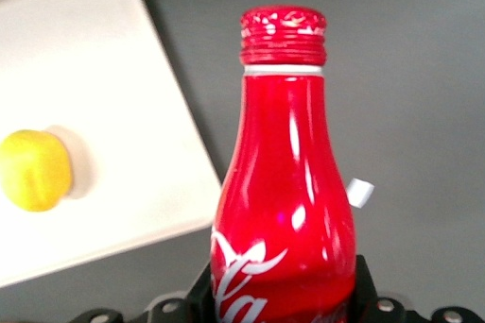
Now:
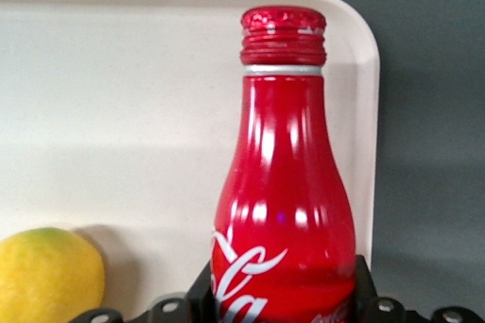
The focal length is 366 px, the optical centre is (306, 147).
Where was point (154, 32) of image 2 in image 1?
[20, 9]
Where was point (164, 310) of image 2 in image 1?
on the gripper
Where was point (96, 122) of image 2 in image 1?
[18, 71]
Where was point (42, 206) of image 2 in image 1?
[15, 125]
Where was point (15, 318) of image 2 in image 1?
[21, 166]
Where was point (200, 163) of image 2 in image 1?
[82, 73]
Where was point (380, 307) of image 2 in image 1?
on the gripper
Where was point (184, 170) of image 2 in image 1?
[76, 80]
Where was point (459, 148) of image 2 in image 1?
[210, 15]
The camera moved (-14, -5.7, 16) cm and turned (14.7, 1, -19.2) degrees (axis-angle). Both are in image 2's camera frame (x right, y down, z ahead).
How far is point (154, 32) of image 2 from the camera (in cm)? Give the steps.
Same point in image 1: (20, 9)
Lens distortion: small
Without the rotation = (20, 9) rotated by (-14.7, -1, 19.2) degrees = (78, 27)
Shift in x = 78 - 154 = -76 px
Pixels from centre = 78 - 306 = -228 px
Depth = (focal length * move right - pixels from centre * move ahead) / shift = (366 * (-14) - (-228) * 16) / (-76) = (-5124 - (-3648)) / (-76) = -1476 / (-76) = 19.4 cm
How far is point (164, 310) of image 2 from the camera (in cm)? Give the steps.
Same point in image 1: it moves with the camera, so can't triangulate
Depth by eye ~ 10.4 cm
